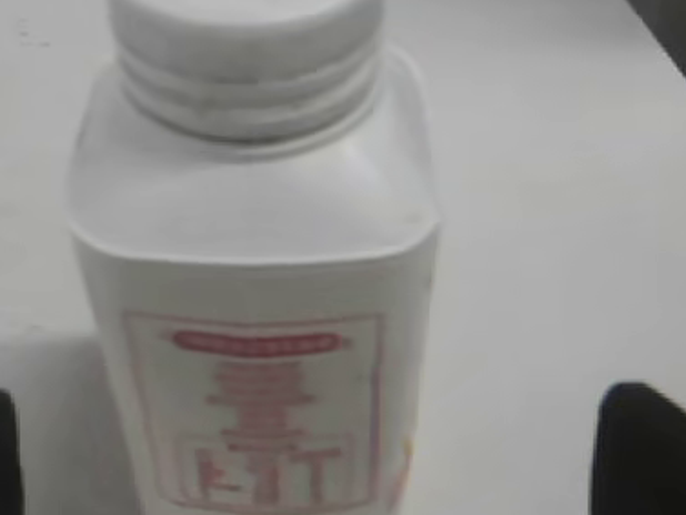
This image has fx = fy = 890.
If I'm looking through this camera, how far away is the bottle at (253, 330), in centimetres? 13.5cm.
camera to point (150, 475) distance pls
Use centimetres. It's roughly 16.9cm from the lens.
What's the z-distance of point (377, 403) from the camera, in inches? Roughly 6.0in from the viewpoint.
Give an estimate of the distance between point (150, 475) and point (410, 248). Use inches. Best guess: 2.9in.
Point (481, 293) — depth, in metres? It's about 0.249m away.
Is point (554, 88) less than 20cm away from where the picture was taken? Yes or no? No.
